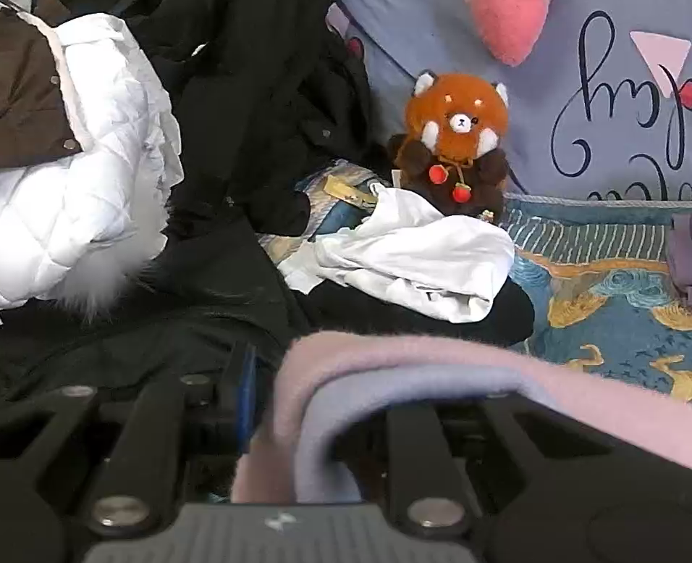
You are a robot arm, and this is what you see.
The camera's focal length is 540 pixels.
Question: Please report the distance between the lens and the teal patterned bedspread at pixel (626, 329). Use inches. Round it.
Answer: Approximately 20 inches.

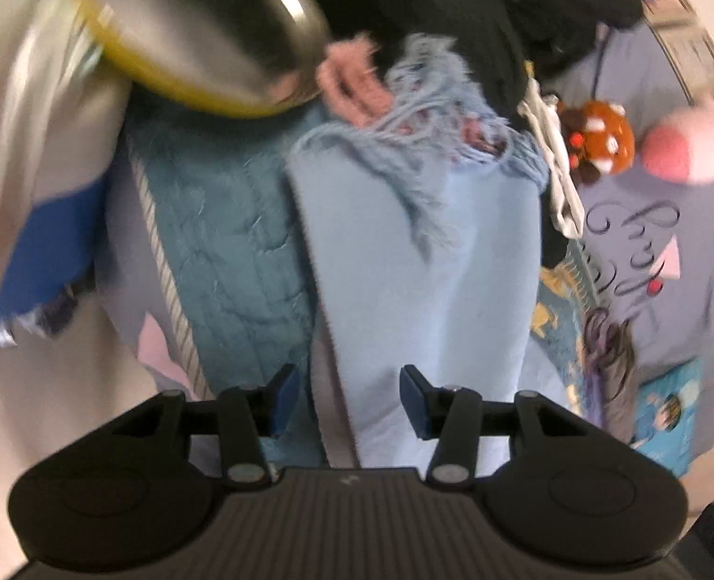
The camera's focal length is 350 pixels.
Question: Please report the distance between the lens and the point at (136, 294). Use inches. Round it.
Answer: Approximately 9 inches.

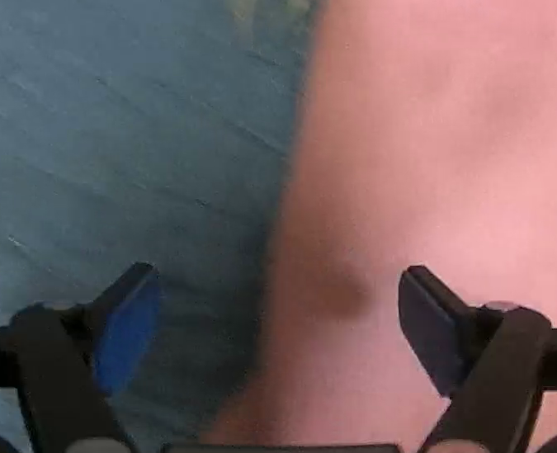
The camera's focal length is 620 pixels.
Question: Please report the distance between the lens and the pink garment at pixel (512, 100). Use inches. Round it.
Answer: Approximately 10 inches.

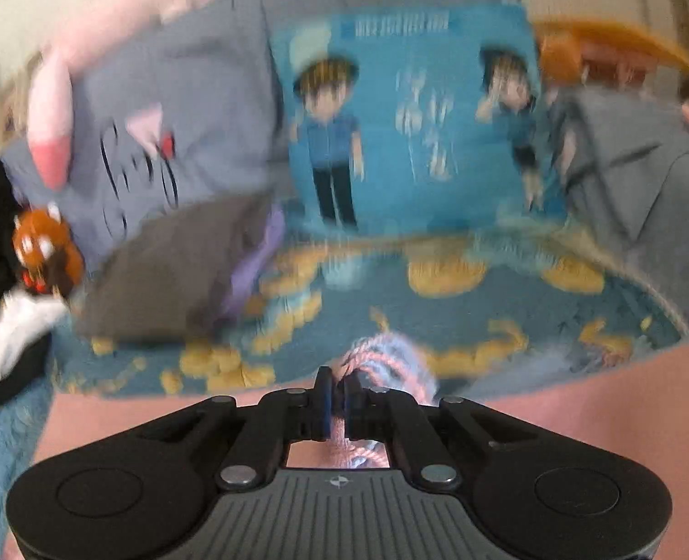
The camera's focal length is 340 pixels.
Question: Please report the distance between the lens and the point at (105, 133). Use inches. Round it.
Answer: Approximately 21 inches.

